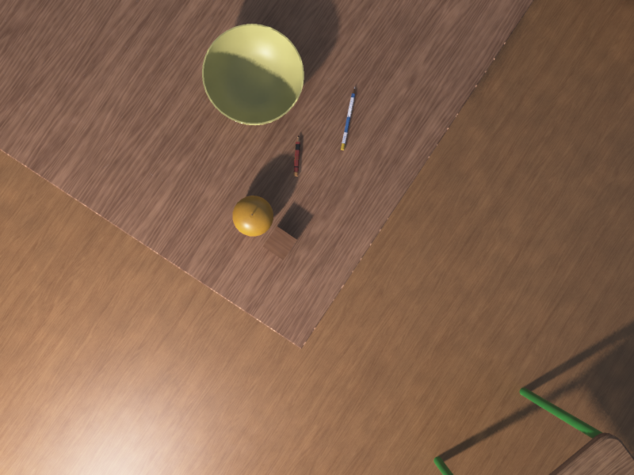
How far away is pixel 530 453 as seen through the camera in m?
1.761

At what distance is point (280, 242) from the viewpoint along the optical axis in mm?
1032

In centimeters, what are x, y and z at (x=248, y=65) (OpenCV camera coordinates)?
(-14.3, -36.0, 106.4)

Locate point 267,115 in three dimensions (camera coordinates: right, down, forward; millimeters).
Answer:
(-102, -252, 1049)

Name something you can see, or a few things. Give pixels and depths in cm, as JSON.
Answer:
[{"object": "block", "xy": [280, 243], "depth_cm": 103.2}, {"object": "pencil", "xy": [296, 157], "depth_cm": 106.4}, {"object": "bowl", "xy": [253, 74], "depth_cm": 106.5}]

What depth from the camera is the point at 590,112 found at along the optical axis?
1797 mm

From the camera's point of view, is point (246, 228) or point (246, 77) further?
point (246, 77)

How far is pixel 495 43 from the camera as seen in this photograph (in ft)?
3.640

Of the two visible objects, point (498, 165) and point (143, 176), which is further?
point (498, 165)

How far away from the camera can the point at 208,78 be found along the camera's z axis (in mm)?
1015

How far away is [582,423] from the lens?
1.407 m

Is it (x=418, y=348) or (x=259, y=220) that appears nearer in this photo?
(x=259, y=220)

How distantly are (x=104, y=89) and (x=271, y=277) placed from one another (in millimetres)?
517

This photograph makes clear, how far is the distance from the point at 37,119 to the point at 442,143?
123.5 centimetres

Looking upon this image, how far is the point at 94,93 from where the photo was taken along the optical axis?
1.044 m

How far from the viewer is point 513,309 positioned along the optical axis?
1.765m

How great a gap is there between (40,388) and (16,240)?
0.485 metres

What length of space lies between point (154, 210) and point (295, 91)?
0.379 meters
